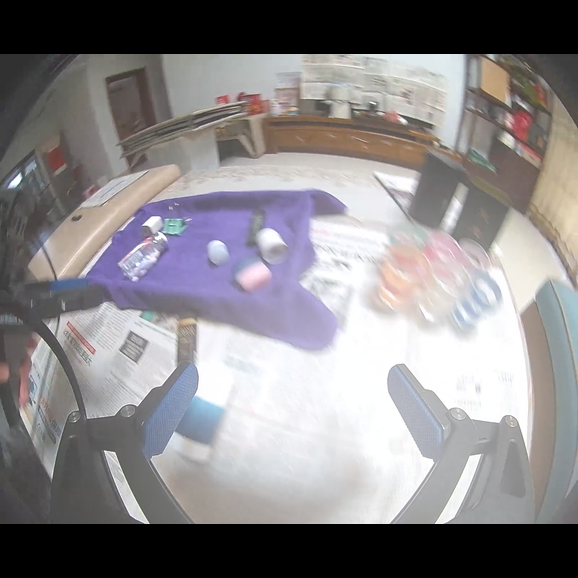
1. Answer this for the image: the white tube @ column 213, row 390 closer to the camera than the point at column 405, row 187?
yep
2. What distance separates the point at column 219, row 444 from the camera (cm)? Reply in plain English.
The distance from the camera to the point at column 219, row 444 is 14.8 centimeters.
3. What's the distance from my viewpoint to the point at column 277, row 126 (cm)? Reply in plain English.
From where the picture was taken, the point at column 277, row 126 is about 156.8 centimeters away.
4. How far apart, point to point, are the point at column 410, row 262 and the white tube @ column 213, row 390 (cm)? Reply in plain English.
Going straight from the point at column 410, row 262 to the white tube @ column 213, row 390 covers 22.1 centimeters.
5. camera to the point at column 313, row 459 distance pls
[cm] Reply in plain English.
The point at column 313, row 459 sits 13.9 centimeters from the camera.
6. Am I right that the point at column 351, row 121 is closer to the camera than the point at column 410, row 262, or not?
nope
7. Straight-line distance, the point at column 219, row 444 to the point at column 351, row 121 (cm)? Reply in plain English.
The point at column 351, row 121 lies at a distance from the point at column 219, row 444 of about 209.8 centimeters.
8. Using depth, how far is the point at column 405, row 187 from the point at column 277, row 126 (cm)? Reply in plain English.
The point at column 405, row 187 and the point at column 277, row 126 are 182.3 centimeters apart.
